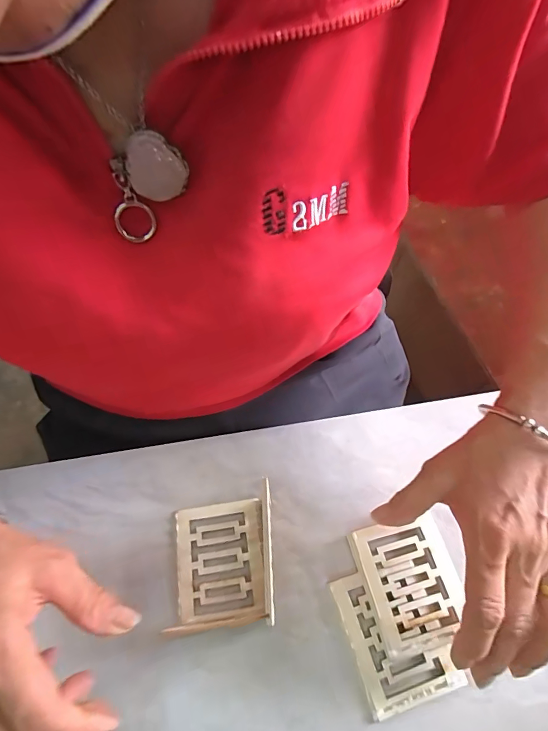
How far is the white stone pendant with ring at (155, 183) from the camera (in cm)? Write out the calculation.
Edges: (144, 127), (144, 243)
True size ≈ 5.6 cm
Size in pixels = 243 - 127 = 116 px
Focal length ≈ 400 px
Depth = focal length * true size / size in pixels = 400 * 5.6 / 116 = 19.3 cm
